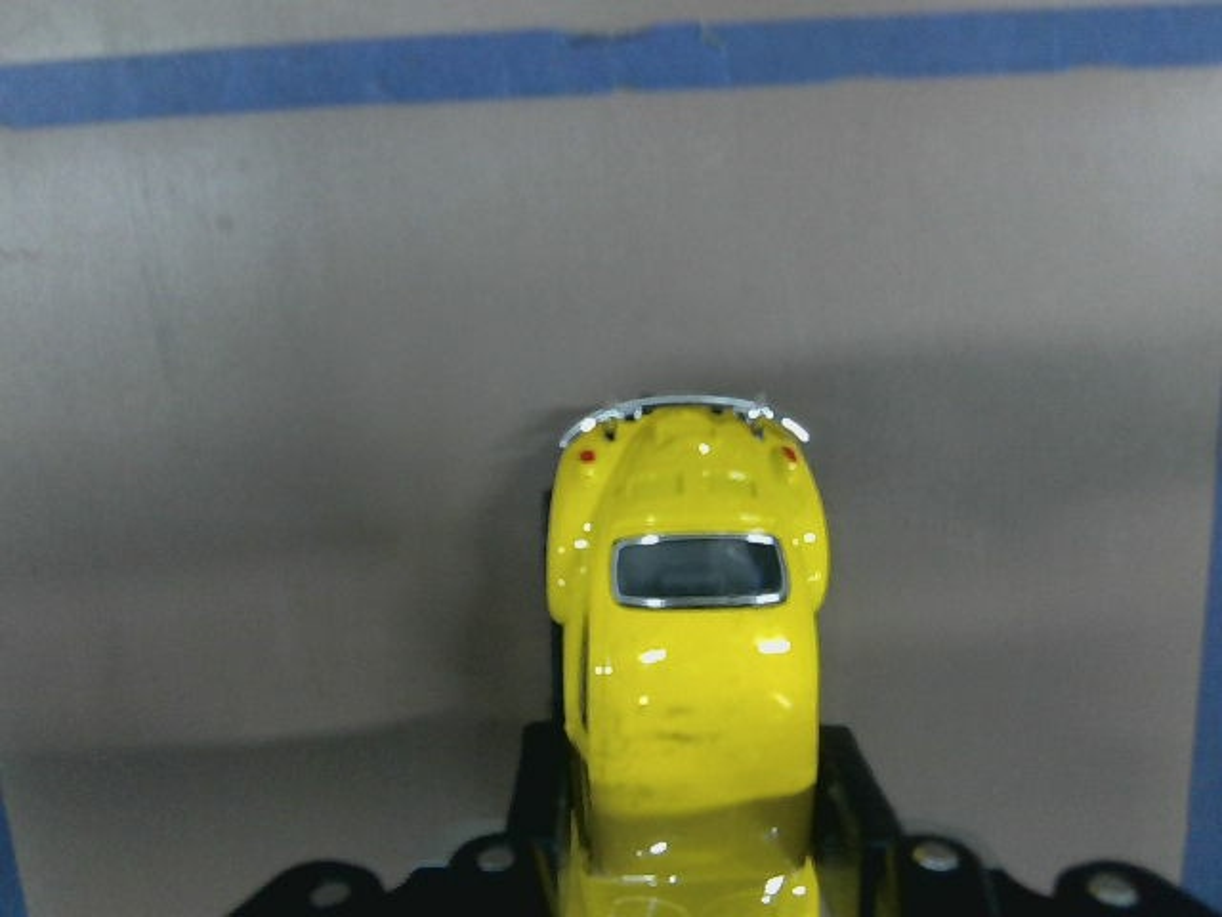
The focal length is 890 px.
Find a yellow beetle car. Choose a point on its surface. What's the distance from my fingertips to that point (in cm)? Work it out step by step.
Where the fingertips would meet: pixel (684, 779), depth ≈ 16.0 cm
Yellow beetle car: pixel (684, 524), depth ≈ 13.2 cm
Ahead = object depth - fingertip depth = 13.2 - 16.0 = -2.8 cm
Right of the fingertips ≈ -0.2 cm
Down from the fingertips ≈ -4.8 cm
Straight-line distance = sqrt(ahead^2 + right^2 + down^2) = sqrt((-2.8)^2 + (-0.2)^2 + (-4.8)^2) = 5.6 cm
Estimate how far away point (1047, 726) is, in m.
0.173
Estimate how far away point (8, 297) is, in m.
0.153
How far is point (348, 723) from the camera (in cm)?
17.0
